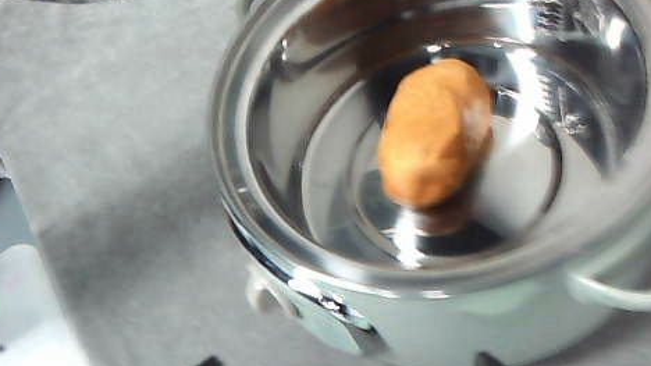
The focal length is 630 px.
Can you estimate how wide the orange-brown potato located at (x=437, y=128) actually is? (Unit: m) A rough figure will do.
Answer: 0.06 meters
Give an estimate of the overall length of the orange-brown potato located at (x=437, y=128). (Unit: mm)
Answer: 88 millimeters
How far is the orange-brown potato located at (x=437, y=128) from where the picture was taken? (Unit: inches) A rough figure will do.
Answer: 13 inches
